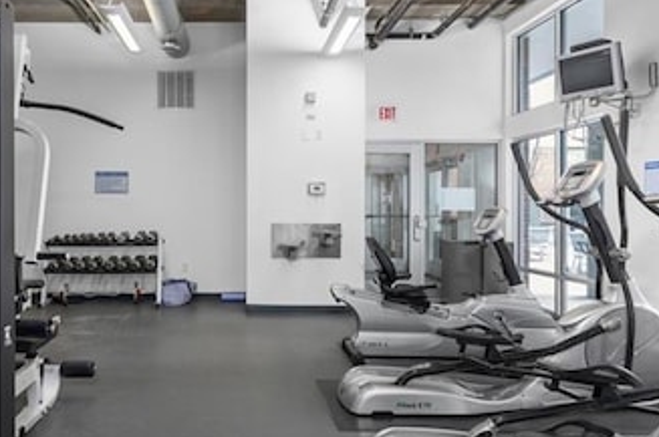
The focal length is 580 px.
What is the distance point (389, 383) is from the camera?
4.09 meters

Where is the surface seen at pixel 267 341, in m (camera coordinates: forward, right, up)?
(5.92, -0.67, -1.27)

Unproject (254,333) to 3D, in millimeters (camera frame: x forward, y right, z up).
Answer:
(6276, -842, -1259)

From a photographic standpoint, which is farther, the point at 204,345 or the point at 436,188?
the point at 436,188

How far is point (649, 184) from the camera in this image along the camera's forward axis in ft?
19.2

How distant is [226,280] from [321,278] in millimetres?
1787

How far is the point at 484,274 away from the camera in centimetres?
774

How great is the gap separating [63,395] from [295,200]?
4.07 meters

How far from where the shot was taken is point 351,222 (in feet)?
24.6

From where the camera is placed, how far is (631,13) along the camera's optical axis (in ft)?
19.9

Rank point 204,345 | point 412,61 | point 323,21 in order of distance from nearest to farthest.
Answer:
point 204,345, point 323,21, point 412,61

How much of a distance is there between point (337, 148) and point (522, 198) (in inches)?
107

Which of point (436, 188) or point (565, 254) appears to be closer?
point (565, 254)

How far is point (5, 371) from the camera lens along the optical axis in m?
2.23

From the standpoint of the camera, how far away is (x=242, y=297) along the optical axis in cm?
843

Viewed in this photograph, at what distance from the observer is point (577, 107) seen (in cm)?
676

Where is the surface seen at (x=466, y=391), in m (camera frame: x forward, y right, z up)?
(4.14, 0.87, -1.17)

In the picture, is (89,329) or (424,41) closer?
(89,329)

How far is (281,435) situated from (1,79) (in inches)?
99.6

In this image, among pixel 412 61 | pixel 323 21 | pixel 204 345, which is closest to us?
pixel 204 345

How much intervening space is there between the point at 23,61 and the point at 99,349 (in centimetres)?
309

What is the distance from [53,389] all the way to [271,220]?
158 inches

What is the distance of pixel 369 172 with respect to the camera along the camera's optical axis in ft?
29.0
